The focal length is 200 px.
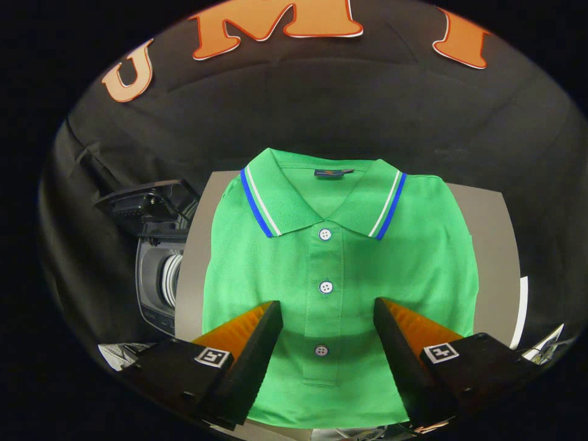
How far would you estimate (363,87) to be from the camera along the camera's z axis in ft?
1.14

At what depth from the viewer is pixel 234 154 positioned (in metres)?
0.64

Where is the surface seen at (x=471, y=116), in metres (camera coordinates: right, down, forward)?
(0.474, -0.356, 0.312)

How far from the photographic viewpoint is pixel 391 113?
1.336 feet

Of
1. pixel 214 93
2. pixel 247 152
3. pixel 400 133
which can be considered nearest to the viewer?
pixel 214 93

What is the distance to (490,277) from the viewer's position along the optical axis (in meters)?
0.16

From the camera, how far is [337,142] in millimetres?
545

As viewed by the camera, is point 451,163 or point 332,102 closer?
point 332,102

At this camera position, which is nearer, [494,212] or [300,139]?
[494,212]

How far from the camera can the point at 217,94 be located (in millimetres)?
396

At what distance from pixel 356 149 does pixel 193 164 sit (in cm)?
60.7

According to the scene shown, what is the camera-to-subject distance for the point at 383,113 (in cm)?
41.2

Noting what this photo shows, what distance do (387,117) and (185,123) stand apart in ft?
1.94

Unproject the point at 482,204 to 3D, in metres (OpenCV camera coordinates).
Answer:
(0.296, -0.035, 0.214)

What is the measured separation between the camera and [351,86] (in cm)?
35.3

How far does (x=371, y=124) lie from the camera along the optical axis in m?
0.46

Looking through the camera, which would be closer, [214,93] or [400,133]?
[214,93]

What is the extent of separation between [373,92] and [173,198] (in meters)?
1.08

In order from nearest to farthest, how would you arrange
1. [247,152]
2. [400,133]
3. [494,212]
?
[494,212] → [400,133] → [247,152]

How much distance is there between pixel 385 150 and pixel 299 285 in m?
0.57

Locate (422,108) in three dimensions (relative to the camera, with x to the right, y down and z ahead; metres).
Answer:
(0.314, -0.343, 0.361)

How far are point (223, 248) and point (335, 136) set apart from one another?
19.31 inches

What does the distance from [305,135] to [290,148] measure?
0.254ft
